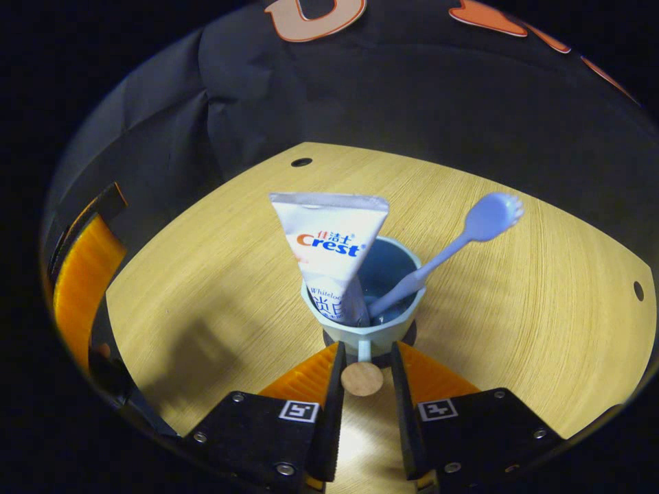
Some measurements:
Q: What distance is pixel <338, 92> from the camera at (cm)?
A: ~39.7 centimetres.
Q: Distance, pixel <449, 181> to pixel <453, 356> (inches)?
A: ~15.1 inches.
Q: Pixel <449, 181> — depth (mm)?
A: ~397 millimetres.
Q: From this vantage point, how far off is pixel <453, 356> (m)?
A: ~0.184 metres.
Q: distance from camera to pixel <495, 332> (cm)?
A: ~18.5 centimetres.
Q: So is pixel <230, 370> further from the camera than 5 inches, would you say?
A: Yes.
